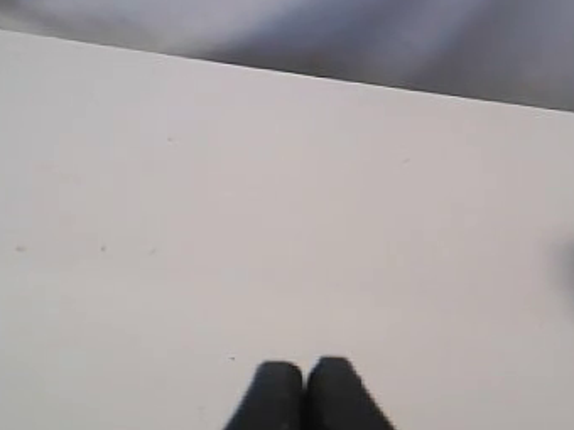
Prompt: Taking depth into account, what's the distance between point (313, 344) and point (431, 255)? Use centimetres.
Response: 11cm

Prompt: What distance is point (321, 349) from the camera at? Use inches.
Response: 16in

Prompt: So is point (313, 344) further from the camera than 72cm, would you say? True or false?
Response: false

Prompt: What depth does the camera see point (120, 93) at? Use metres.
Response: 0.62m

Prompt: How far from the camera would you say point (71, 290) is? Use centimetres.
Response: 42cm

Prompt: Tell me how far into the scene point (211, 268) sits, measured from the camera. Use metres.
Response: 0.45m

